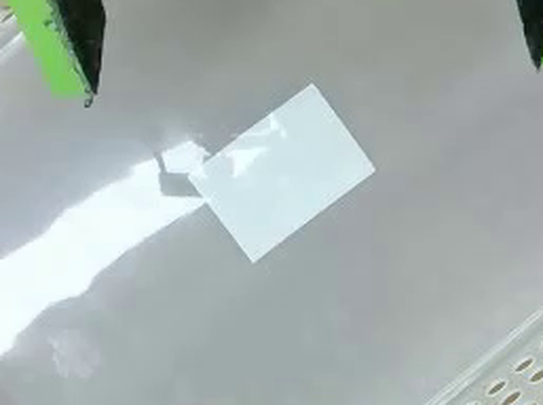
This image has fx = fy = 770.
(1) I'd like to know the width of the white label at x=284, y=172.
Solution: about 3.5cm
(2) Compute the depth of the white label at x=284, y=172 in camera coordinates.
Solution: about 24.2cm
